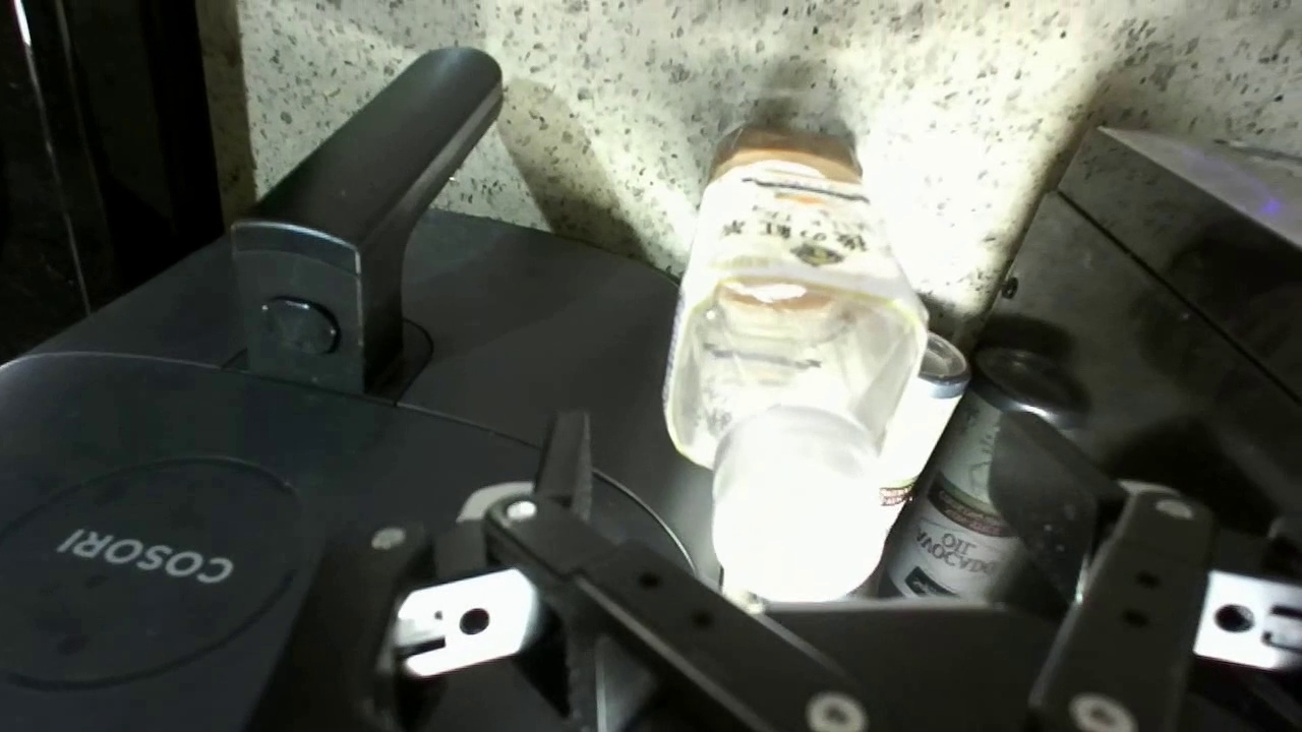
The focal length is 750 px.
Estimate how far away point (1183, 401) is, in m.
0.193
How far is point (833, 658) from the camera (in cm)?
8.6
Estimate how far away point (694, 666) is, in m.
0.078
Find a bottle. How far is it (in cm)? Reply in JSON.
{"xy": [797, 347], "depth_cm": 16.6}
